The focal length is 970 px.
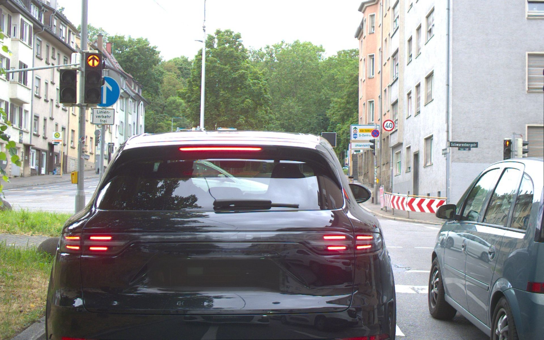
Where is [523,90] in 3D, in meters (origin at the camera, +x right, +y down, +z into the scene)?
(9.38, -2.79, 36.02)

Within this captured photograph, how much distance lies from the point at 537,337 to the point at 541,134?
31082 mm

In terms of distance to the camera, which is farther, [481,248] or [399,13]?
[399,13]

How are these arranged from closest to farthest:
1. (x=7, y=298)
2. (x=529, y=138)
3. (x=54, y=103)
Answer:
(x=7, y=298)
(x=529, y=138)
(x=54, y=103)

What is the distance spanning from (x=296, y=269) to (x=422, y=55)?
42453 millimetres

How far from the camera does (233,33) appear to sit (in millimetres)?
63033

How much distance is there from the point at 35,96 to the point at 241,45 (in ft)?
54.2

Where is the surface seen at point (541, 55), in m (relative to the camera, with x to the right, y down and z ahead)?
(10.10, -4.11, 36.11)

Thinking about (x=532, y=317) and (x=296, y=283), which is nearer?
(x=296, y=283)

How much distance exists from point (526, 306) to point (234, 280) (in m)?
2.52

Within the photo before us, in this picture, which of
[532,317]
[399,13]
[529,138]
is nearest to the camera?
[532,317]

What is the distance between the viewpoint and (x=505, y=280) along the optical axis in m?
6.88

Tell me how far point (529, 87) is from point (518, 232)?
100ft

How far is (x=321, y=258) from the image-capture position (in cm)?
492

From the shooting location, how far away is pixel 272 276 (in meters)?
4.80

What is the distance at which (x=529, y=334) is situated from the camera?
6261 millimetres

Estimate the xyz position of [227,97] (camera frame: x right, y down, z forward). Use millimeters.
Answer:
(-2708, -4395, 62315)

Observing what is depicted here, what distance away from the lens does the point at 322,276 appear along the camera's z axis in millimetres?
4899

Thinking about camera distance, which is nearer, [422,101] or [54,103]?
[422,101]

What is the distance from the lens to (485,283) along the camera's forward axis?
24.4 feet

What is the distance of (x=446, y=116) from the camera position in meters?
39.3

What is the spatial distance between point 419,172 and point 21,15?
109 feet

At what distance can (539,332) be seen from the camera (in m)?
6.17
